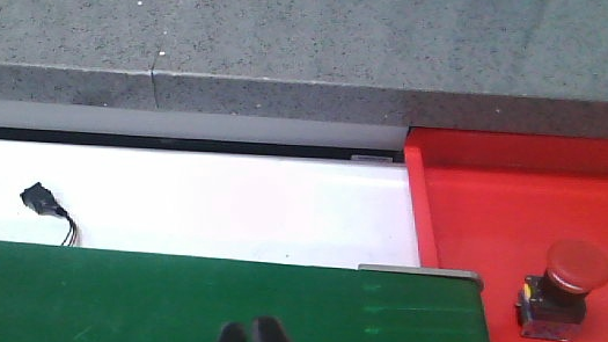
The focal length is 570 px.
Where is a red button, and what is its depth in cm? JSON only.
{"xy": [579, 268], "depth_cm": 35.8}
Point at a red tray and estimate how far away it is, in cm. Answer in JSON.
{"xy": [497, 196], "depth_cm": 49.5}
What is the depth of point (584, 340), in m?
0.40
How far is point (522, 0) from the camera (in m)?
0.54
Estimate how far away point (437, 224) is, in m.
0.47
